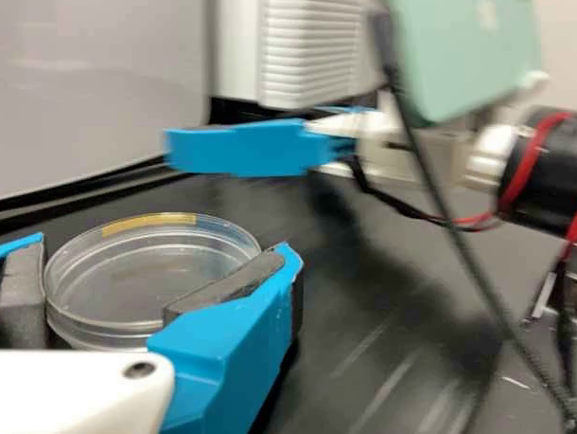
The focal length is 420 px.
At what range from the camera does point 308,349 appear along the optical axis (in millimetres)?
173

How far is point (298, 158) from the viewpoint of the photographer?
0.845ft

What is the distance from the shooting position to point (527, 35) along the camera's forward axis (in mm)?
211

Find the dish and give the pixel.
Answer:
(147,280)

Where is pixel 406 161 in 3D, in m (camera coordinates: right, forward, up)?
(0.060, 0.218, 0.028)

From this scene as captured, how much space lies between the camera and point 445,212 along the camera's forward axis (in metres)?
0.145

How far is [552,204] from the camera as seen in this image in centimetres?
17.5

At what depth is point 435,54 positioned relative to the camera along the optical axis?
148mm

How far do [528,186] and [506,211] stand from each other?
0.016m

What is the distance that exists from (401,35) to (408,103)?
0.83 inches

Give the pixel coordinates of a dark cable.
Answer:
[454, 219]

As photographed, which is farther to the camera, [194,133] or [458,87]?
[194,133]

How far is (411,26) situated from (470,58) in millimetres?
43

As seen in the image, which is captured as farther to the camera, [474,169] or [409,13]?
[474,169]

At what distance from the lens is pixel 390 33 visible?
131mm

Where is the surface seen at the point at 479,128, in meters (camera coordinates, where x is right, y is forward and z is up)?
(0.091, 0.206, 0.042)

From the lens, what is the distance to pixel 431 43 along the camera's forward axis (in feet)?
0.482
